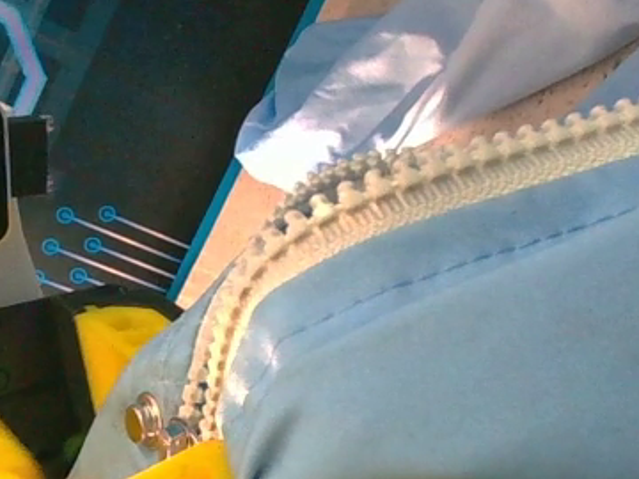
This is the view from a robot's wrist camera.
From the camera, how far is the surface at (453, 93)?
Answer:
365 millimeters
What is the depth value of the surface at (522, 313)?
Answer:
70 millimeters
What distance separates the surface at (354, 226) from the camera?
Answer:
78 millimeters
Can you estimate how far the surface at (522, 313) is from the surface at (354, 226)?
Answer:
20 millimeters
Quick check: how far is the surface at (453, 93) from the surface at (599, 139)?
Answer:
291 millimeters
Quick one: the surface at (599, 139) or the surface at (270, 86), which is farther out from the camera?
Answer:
the surface at (270, 86)
